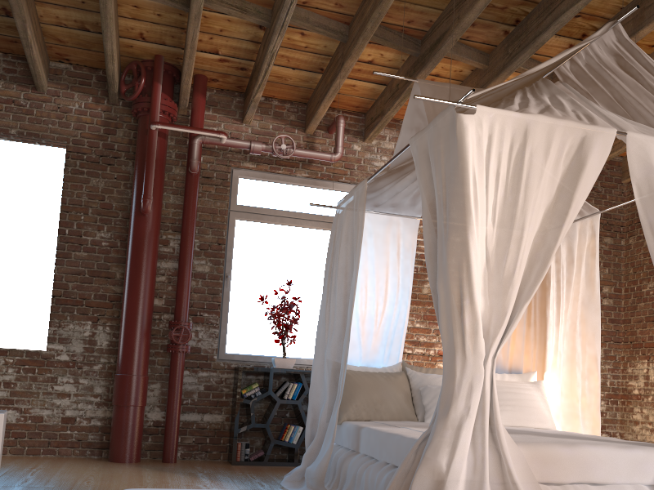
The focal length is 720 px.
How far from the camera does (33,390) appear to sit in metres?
6.04

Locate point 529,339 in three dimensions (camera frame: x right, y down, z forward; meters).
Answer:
(1.68, 0.78, 5.85)

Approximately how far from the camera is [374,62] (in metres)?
6.19

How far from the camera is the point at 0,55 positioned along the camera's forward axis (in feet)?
21.2

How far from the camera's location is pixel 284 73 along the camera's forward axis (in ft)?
21.3

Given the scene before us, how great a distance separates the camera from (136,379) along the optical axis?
5.94 meters

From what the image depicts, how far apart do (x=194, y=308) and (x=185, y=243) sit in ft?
1.96

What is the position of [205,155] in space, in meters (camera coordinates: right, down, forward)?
(-1.10, -0.80, 6.73)

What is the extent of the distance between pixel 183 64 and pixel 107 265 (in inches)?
72.0

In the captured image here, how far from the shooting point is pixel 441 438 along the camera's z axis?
10.4 ft

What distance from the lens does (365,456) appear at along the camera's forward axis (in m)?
4.35

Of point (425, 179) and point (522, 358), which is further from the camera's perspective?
point (522, 358)

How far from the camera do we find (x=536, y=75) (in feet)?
13.1

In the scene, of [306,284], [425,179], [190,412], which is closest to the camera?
[425,179]

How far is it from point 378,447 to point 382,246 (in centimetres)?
194

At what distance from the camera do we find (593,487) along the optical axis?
3.46 meters

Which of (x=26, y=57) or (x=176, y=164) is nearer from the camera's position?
(x=26, y=57)

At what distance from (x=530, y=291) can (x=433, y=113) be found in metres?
1.37

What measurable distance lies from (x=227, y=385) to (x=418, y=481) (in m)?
3.53

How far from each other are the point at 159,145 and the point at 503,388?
11.5 ft

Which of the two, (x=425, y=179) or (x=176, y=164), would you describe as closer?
(x=425, y=179)

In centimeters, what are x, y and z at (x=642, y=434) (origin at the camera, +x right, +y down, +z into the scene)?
(317, 188, 693)

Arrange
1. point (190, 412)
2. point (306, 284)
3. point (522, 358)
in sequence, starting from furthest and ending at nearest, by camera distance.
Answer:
1. point (306, 284)
2. point (190, 412)
3. point (522, 358)
